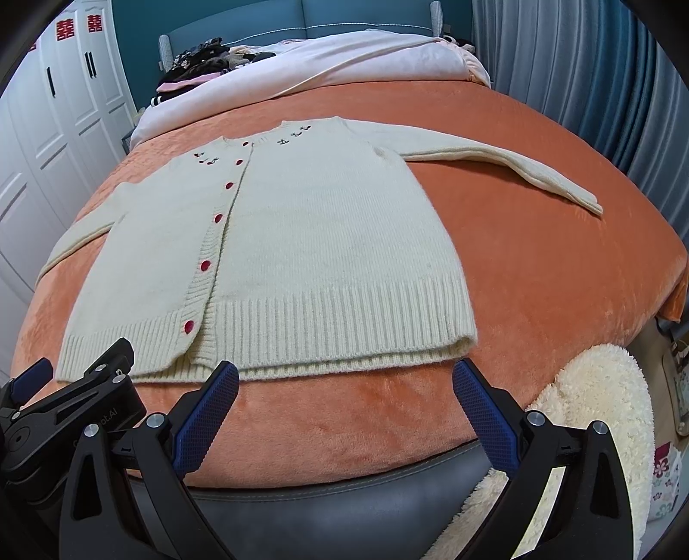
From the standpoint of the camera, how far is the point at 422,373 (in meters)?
0.181

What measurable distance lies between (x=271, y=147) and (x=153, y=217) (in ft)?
0.774

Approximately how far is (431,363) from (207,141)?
0.698 m

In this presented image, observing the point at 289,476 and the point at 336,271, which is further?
the point at 336,271

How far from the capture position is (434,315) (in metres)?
0.184

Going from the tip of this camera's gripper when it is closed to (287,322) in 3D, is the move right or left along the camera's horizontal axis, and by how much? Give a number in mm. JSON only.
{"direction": "left", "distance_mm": 45}

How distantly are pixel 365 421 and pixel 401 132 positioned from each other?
0.453 m

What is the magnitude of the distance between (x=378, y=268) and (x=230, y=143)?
461mm

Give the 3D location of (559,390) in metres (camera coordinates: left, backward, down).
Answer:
(-0.170, -0.150, 0.081)

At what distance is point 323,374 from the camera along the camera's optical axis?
7.35 inches

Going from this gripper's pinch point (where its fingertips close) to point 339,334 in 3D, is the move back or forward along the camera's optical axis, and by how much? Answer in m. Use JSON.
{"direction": "forward", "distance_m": 0.061}

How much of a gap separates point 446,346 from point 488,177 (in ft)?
0.965

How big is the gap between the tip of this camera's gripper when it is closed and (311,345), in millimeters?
62

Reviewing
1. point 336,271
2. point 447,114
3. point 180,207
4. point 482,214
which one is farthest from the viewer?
point 447,114

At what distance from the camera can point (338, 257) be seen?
23.3 centimetres

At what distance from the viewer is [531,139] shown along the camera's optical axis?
0.481 metres

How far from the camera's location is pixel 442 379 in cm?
17.7

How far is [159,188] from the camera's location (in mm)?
380

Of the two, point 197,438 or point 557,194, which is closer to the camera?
point 197,438

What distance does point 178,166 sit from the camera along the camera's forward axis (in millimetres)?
426

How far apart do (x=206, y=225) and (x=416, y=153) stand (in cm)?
31.1

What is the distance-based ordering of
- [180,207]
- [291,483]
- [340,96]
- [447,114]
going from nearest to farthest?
[291,483] → [180,207] → [447,114] → [340,96]

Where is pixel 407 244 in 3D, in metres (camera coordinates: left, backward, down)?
(-0.055, -0.233, -0.040)

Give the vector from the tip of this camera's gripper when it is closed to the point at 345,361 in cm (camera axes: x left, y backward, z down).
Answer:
(0.2, -5.3, 1.4)

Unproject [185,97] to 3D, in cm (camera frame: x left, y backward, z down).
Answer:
(59.3, -65.5, -70.7)

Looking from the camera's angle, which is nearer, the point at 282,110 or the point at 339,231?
the point at 339,231

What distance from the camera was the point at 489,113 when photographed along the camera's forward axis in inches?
23.52
